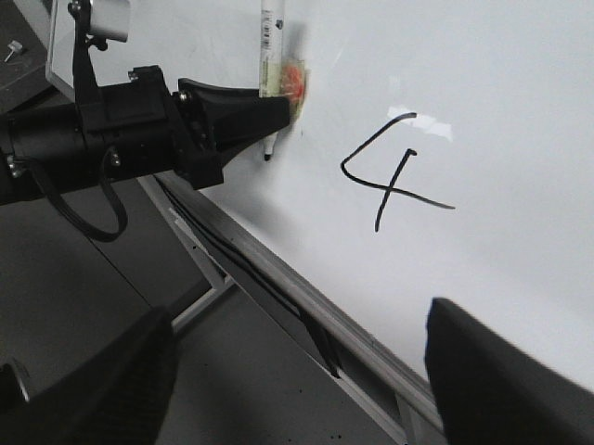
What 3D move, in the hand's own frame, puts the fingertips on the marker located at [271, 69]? The fingertips will meet the marker located at [271, 69] after a gripper-frame move of 1.8 cm to the left, 5.2 cm up and 24.5 cm forward.
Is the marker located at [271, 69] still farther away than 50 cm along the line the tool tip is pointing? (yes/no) no
